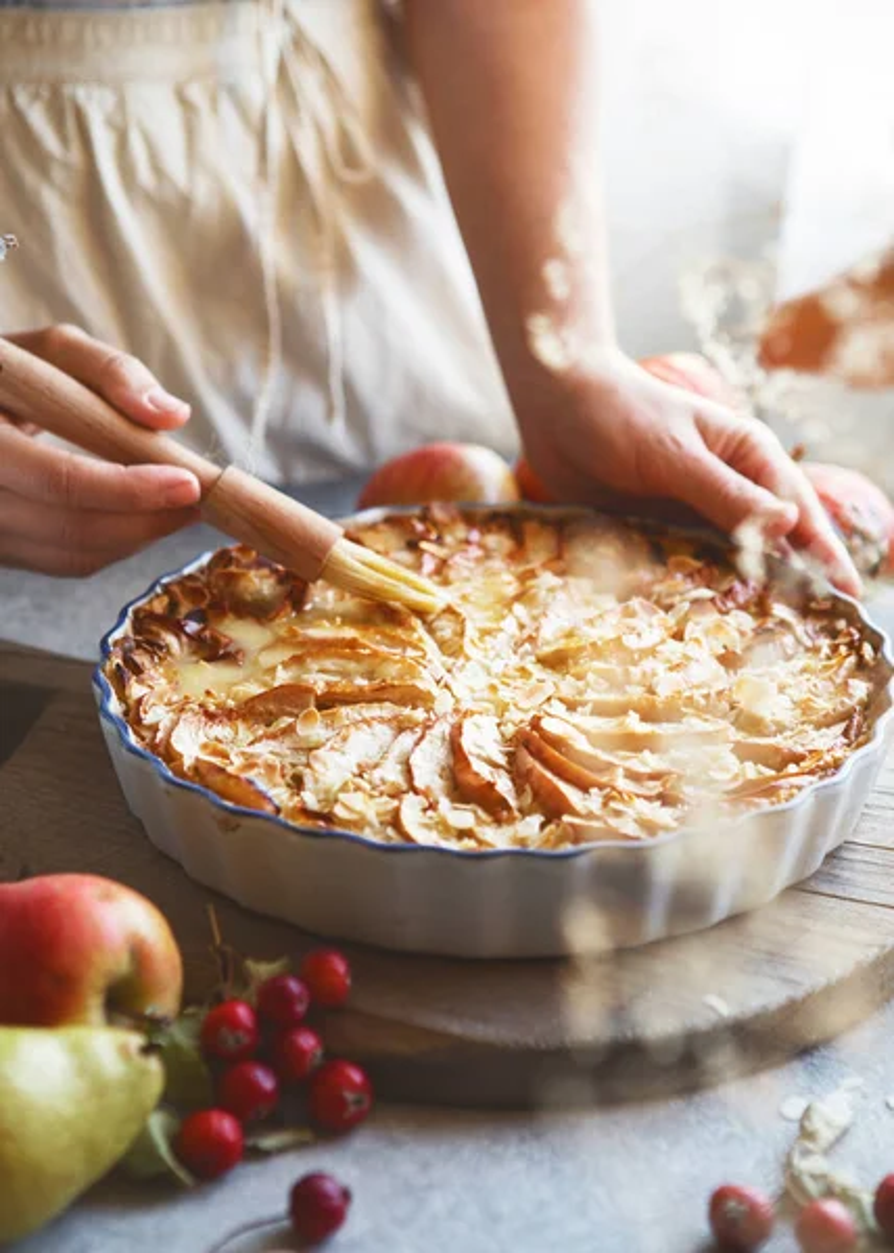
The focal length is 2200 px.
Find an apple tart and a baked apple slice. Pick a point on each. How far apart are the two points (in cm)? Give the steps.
Apple tart: at (500, 683), depth ≈ 81.0 cm
Baked apple slice: at (483, 765), depth ≈ 74.7 cm
Gap in the image plane ≈ 2.7 cm
Depth gap = 81.0 - 74.7 = 6.3 cm
Straight-line distance = √(gap in the image plane² + depth gap²) = √(2.7² + 6.3²) = 6.9 cm
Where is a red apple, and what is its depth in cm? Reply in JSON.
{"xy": [441, 477], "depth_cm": 101.9}
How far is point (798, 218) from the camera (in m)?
1.352
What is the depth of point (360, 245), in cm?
108.5
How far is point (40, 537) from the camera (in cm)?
88.8
